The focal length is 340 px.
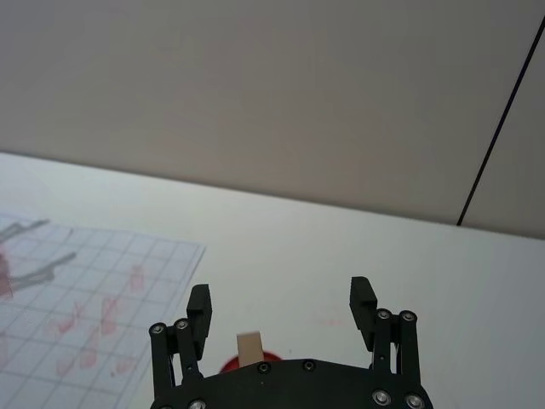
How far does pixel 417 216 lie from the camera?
46.6cm

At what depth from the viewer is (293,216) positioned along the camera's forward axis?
1.443 feet

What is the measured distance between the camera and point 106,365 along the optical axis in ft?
0.890

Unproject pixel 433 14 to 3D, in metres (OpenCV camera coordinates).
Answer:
(0.151, -0.181, 0.315)

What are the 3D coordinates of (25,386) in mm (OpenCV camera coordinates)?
(-192, 141, 257)

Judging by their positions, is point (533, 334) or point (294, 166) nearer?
point (533, 334)

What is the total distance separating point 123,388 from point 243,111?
310mm

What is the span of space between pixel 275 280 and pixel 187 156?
222mm

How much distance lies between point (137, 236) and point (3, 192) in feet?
0.702

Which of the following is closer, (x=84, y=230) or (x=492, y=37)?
(x=492, y=37)

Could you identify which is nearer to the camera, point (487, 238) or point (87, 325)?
point (87, 325)

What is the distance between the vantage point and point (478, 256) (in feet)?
1.295

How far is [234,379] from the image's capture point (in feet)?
0.349

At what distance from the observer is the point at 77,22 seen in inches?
15.26

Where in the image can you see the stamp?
(249,348)

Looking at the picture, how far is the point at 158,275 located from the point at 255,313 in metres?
0.112

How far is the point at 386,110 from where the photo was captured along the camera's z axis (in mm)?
380

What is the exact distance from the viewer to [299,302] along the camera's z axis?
1.094 feet
